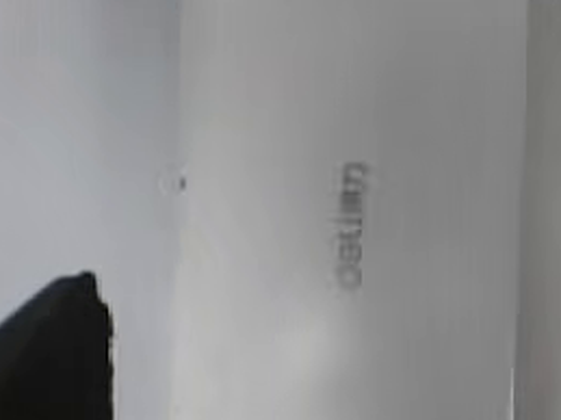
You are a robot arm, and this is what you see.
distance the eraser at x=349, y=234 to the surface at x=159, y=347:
5.5 cm
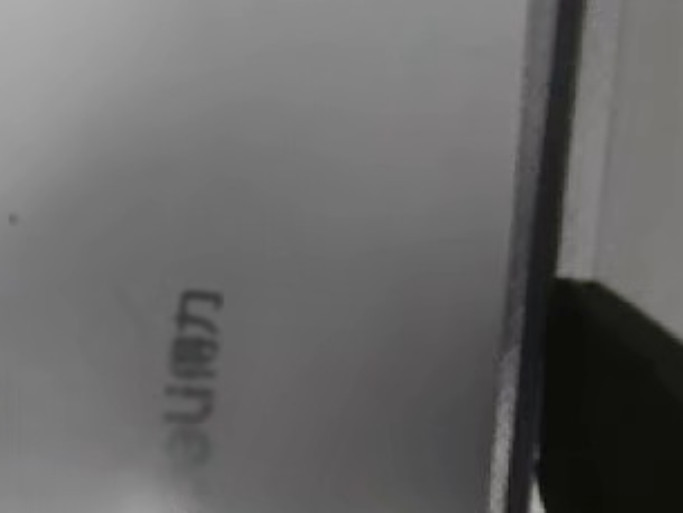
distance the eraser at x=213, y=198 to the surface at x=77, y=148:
1.4 cm
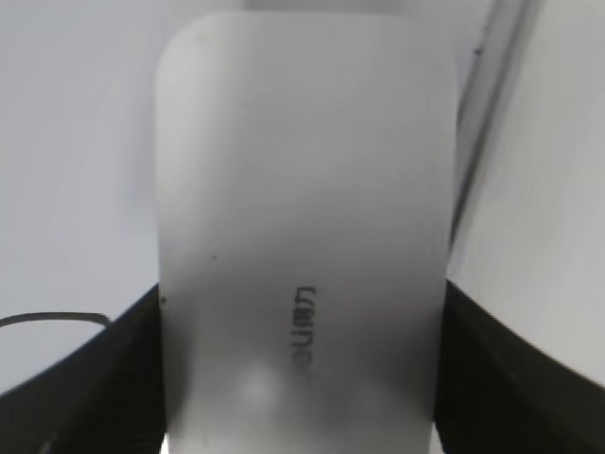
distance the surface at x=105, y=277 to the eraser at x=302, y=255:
13.2 cm
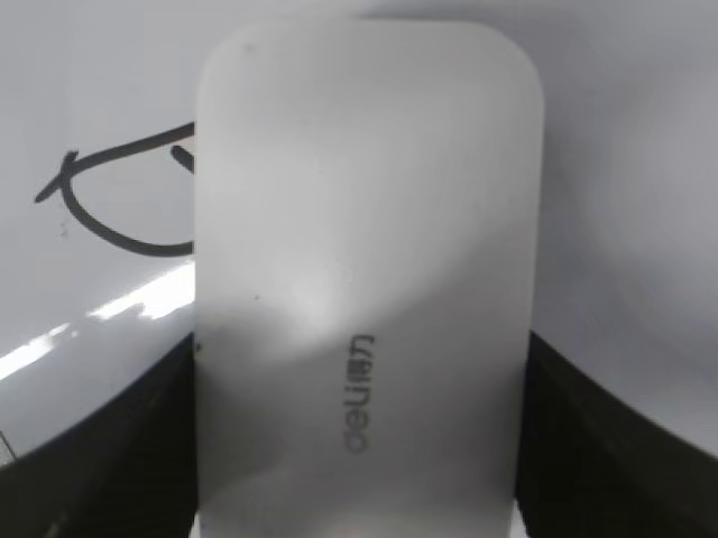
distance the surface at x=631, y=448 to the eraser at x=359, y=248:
5.1 cm
